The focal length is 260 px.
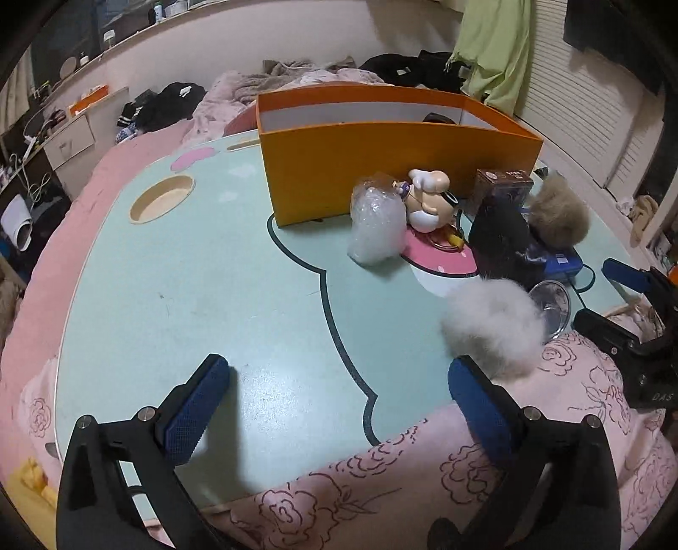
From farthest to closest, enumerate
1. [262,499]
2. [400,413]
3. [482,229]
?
[482,229], [400,413], [262,499]

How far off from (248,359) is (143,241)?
149 mm

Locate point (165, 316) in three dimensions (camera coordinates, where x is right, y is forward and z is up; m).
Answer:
(-0.108, 0.136, -0.021)

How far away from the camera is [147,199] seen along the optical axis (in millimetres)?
218

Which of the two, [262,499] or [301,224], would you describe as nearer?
[262,499]

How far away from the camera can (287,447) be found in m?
0.101

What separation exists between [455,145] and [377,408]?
181 millimetres

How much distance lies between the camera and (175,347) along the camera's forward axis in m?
0.125

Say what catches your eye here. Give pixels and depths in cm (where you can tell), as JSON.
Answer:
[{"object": "orange box", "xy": [382, 161], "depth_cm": 16.0}, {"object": "clear plastic bag", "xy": [375, 224]}, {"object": "mint table", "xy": [191, 296], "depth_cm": 14.8}, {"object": "white fluffy ball", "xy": [492, 326], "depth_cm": 10.4}, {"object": "dark pouch", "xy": [500, 241], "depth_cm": 13.5}]

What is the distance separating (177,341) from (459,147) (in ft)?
0.758

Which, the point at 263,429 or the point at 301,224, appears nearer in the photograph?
the point at 263,429

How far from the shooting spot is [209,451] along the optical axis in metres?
0.094

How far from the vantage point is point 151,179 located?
245mm

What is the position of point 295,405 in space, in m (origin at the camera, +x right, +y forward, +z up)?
(-0.021, 0.115, -0.059)

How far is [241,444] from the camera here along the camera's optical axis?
0.099 meters

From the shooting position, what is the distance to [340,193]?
17.7 centimetres

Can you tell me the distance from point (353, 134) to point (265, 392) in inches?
5.97

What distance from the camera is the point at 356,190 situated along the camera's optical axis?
15.0 centimetres
